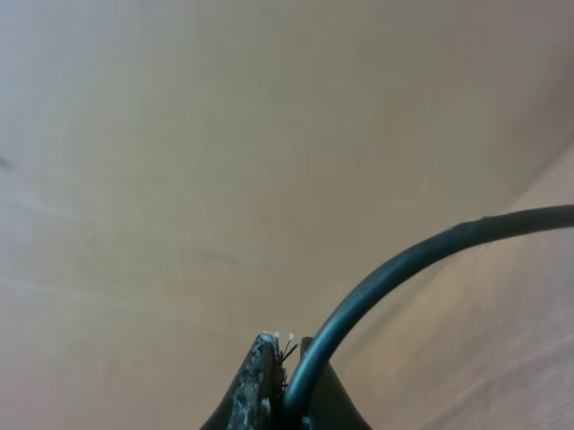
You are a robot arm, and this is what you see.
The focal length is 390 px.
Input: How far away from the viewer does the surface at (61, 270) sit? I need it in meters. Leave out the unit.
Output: 0.474
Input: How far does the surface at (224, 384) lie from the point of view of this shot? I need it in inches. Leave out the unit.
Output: 27.6
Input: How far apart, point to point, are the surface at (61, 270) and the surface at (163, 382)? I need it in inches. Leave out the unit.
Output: 12.3
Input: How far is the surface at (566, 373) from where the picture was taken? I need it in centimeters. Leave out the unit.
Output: 34.1
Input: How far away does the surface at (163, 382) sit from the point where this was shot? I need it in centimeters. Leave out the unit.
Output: 68.1
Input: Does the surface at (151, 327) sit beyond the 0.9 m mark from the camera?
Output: No
